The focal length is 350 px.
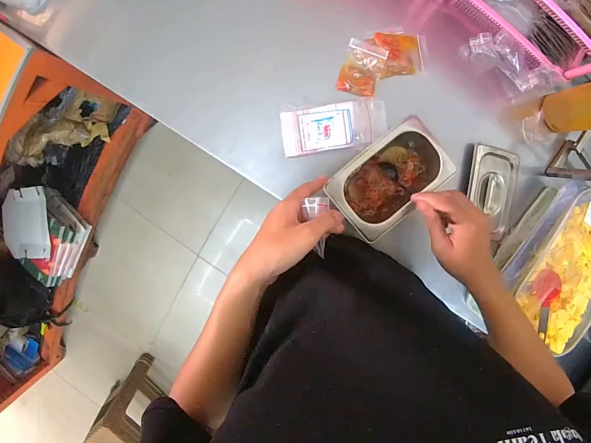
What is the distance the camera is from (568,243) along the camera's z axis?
473 millimetres

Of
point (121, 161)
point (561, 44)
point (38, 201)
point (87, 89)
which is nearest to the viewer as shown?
point (561, 44)

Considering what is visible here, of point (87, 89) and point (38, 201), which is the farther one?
point (38, 201)

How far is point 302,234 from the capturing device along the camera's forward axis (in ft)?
1.275

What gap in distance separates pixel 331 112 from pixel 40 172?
1617mm

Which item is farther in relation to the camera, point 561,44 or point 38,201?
point 38,201

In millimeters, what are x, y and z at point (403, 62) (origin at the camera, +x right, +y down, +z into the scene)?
(175, -279, 544)

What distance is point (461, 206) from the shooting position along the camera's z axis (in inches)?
15.46

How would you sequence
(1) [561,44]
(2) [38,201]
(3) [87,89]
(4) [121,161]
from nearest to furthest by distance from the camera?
(1) [561,44], (3) [87,89], (2) [38,201], (4) [121,161]

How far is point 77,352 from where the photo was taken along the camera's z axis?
1.691 meters

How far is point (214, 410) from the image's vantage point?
1.137 feet

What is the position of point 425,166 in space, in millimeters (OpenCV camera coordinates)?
(214, -95, 552)

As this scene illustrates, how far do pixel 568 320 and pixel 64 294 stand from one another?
6.497ft

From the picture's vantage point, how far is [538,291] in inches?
19.26

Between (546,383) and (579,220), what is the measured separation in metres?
0.321

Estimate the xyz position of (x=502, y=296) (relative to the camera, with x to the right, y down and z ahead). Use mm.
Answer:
(258, 93, 381)

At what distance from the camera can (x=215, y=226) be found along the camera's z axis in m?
1.541

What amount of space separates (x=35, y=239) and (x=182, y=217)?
2.349 ft

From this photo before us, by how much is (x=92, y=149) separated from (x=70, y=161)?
157 millimetres

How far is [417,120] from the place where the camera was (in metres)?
0.484

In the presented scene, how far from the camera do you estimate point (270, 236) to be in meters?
0.395

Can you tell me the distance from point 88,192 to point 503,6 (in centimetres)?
160.7
